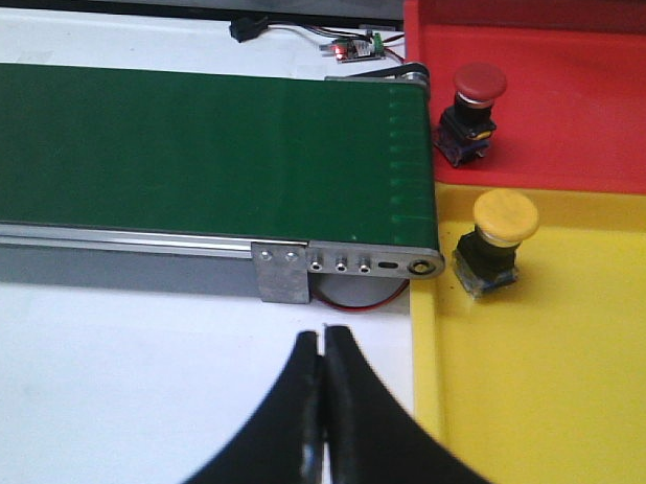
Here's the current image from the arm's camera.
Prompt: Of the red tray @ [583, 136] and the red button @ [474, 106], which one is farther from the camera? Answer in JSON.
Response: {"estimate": "red tray"}

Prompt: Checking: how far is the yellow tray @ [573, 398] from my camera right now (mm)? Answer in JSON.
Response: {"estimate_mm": 317}

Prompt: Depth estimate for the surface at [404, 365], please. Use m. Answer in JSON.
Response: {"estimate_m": 0.331}

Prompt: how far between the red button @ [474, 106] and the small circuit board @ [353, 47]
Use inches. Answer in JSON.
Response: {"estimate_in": 7.4}

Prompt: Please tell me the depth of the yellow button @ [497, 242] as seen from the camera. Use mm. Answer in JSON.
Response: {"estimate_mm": 301}

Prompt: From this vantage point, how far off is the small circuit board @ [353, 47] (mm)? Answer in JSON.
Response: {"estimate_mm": 512}

